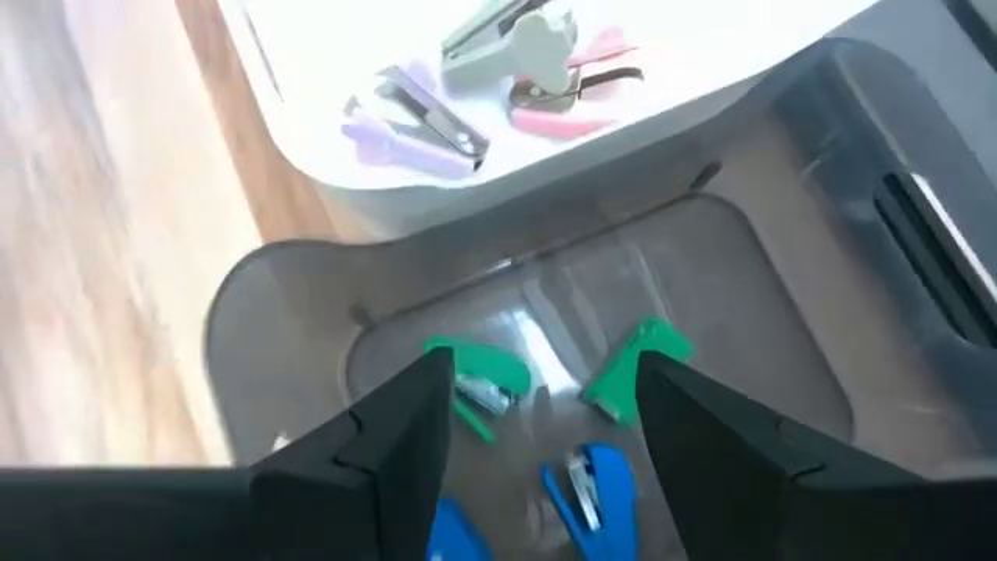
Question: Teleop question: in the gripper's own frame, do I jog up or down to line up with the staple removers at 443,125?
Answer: It's up in the gripper's frame.

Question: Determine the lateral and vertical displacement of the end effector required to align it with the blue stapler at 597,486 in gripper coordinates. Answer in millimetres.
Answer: Move 21mm right and 65mm down.

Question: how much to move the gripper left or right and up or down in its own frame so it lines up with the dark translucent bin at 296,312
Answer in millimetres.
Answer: Shift 88mm left and 23mm down.

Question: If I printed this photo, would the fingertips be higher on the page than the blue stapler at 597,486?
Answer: Yes.

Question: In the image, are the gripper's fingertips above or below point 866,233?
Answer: In the image, the gripper's fingertips are below point 866,233.

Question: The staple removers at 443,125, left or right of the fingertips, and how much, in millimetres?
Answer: Something like 33mm left.

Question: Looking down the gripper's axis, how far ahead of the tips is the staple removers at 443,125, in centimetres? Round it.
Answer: 11cm more.

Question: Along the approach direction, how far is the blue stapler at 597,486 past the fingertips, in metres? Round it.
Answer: 0.04m ahead.

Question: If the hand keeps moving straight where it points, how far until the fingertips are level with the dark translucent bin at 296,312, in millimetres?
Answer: The dark translucent bin at 296,312 is 81mm ahead.

